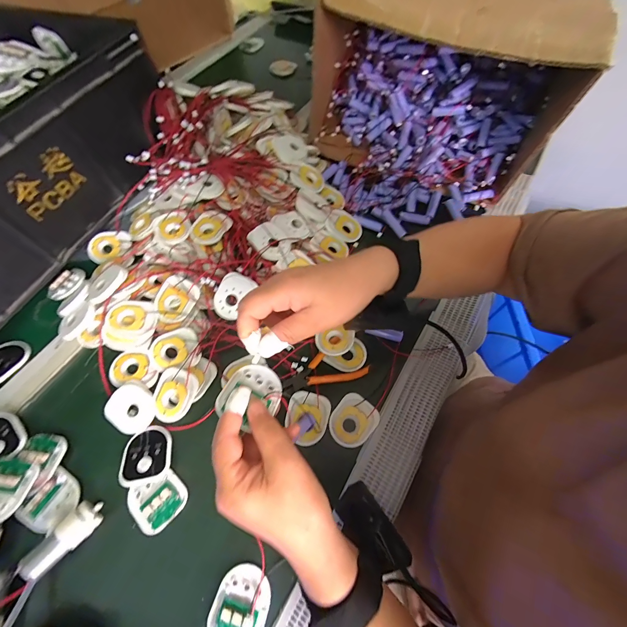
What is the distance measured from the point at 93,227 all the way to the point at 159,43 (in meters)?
0.980

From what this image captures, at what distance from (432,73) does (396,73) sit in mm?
69

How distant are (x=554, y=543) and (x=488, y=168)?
521 mm

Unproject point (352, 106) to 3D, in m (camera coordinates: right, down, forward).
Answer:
(0.071, -0.374, 0.555)

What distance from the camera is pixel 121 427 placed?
0.346 meters

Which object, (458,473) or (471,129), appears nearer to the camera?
(458,473)

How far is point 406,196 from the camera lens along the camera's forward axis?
51.1 centimetres

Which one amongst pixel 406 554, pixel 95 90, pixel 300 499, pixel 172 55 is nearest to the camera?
pixel 300 499

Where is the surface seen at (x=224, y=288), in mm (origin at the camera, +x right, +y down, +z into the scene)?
(-113, -32, 392)

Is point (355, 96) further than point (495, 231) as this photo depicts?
Yes

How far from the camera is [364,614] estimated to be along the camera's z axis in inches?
8.02

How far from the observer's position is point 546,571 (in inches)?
7.31

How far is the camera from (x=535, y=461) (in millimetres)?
215

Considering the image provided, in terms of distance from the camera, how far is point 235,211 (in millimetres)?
447

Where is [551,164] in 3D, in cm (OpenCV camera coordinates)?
(35.7, -22.3, 46.1)

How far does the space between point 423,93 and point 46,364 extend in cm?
70.1

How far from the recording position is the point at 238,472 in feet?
0.697

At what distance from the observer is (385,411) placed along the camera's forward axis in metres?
0.367

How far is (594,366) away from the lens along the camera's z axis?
22.0cm

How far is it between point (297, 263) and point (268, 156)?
18.3cm

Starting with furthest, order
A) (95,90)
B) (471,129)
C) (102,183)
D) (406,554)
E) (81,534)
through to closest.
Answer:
(471,129) → (102,183) → (95,90) → (81,534) → (406,554)

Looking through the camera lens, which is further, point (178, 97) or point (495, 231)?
point (178, 97)

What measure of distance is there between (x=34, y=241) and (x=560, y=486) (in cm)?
59.0
